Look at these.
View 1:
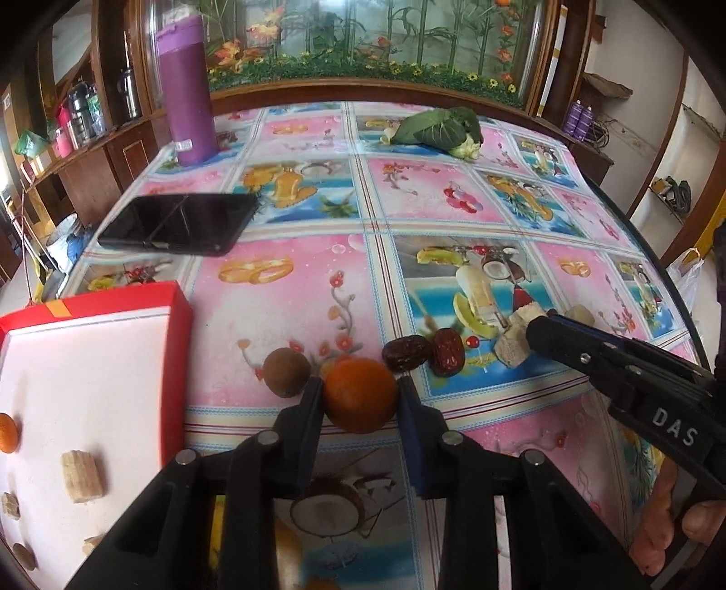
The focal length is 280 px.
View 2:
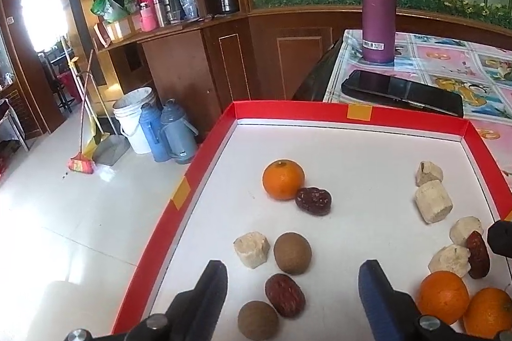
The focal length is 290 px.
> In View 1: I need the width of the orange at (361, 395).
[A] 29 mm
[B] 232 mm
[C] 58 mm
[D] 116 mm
A
